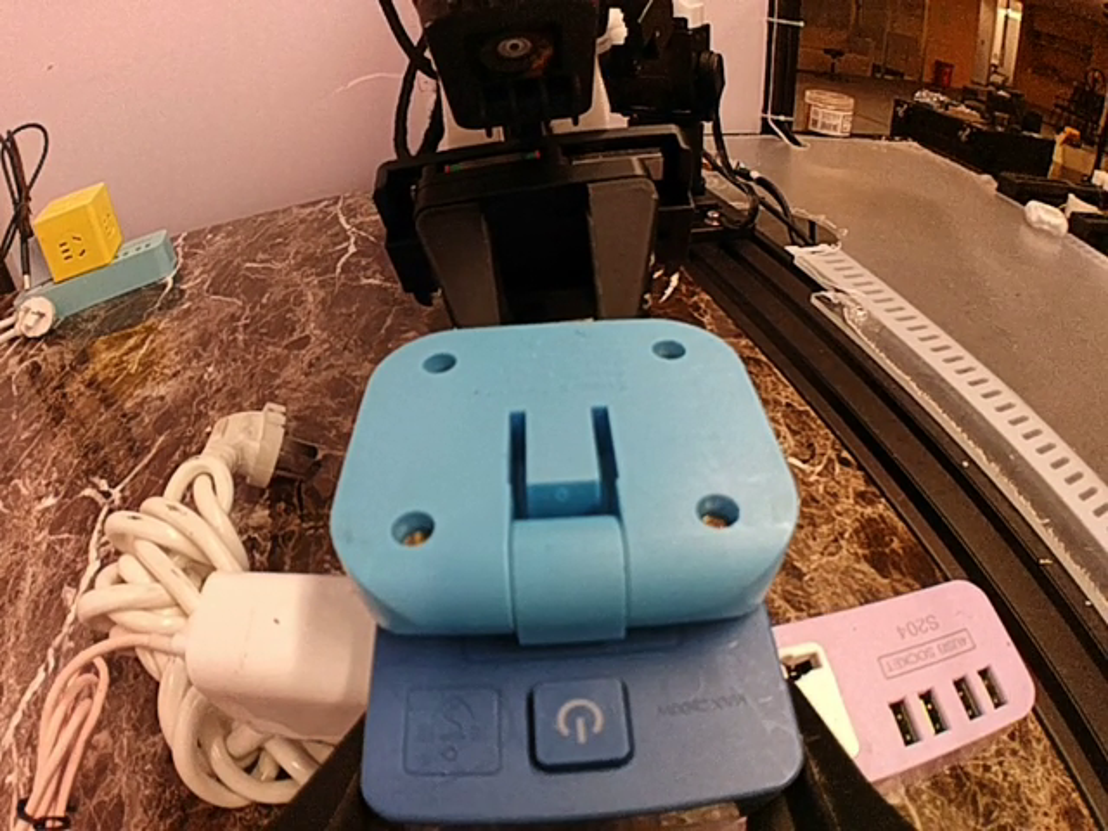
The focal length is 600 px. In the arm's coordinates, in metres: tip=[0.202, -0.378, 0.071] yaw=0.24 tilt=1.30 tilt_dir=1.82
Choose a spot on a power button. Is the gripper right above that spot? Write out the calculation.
Power button: pixel (580, 717)
Where the gripper would land: (553, 732)
Error right in the image ≈ 0.004 m
Error up in the image ≈ -0.008 m (measured parallel to the ground, though from here the point appears above the landing spot)
Image right, in the arm's axes = (cos(yaw), sin(yaw)) = (cos(0.24), sin(0.24)) = (0.971, 0.238)
Image up, in the arm's axes = (-sin(yaw), cos(yaw)) = (-0.238, 0.971)
Move = error right × image right + error up × image up = 0.004 × (0.971, 0.238) + (-0.008) × (-0.238, 0.971) = (0.006, -0.007) m
Goal = tip + move = (0.202, -0.378) + (0.006, -0.007) = (0.208, -0.385) m
Length of the move = √(0.006² + (-0.007)²) = 0.009 m
Lined up (within 0.02 m)? 0.009 < 0.02, so yes
